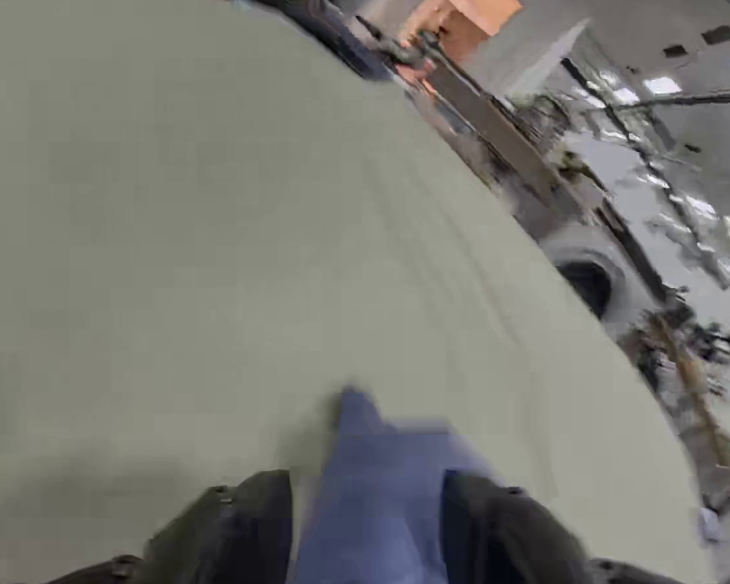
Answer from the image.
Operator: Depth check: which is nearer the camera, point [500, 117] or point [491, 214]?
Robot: Point [491, 214]
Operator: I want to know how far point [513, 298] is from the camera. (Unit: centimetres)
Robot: Roughly 56 cm
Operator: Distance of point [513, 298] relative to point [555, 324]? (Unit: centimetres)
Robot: Roughly 16 cm
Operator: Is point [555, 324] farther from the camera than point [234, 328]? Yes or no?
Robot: Yes
